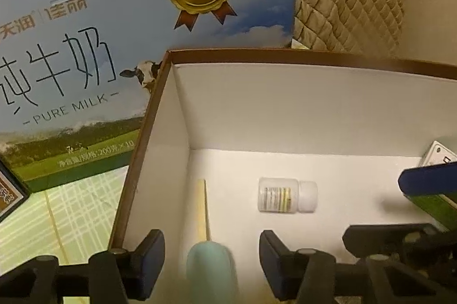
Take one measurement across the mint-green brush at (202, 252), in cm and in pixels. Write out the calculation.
Real size ≈ 3.0 cm
Edge pixels: (187, 253), (229, 251)
Size in pixels = sqrt((229 - 187)^2 + (253 - 251)^2) = 42 px
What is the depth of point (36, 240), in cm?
27.0
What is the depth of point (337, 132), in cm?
27.4
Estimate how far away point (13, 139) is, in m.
0.241
